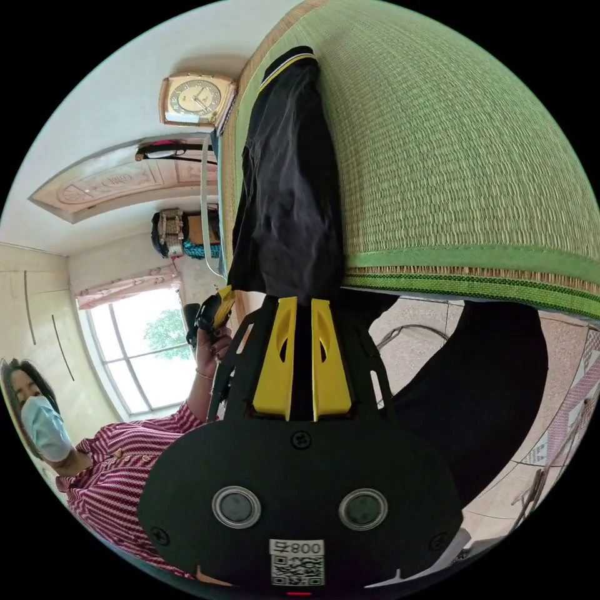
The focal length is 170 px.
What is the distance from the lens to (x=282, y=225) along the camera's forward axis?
0.683 ft

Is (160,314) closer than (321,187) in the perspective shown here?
No

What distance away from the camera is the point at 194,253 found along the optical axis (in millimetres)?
1929

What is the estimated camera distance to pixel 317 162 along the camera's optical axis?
140mm

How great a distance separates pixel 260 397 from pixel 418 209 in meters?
0.146

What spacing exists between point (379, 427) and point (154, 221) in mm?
2188

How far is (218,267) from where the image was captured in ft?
2.522

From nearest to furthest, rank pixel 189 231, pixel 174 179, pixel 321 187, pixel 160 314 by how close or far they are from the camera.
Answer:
pixel 321 187, pixel 174 179, pixel 189 231, pixel 160 314

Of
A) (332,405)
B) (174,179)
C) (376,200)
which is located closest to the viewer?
(332,405)

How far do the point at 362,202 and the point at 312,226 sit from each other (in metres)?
0.056

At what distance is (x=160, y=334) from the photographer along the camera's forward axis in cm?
224.3

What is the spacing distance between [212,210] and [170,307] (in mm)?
1584

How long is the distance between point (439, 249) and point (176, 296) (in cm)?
290.5

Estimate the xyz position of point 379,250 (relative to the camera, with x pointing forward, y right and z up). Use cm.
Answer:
(12.8, 6.5, 4.5)

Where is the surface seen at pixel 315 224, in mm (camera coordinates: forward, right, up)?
(163, 17, 81)

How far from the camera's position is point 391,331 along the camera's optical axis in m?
0.646

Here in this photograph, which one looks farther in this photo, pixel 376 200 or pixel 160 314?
pixel 160 314

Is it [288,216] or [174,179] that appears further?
[174,179]

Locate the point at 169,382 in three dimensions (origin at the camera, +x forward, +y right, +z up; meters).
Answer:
(2.389, -2.268, -1.344)

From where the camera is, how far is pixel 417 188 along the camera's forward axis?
0.089 m

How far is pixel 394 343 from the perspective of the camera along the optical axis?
24.81 inches

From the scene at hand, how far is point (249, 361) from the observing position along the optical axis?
0.248ft

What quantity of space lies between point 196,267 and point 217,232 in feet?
2.495
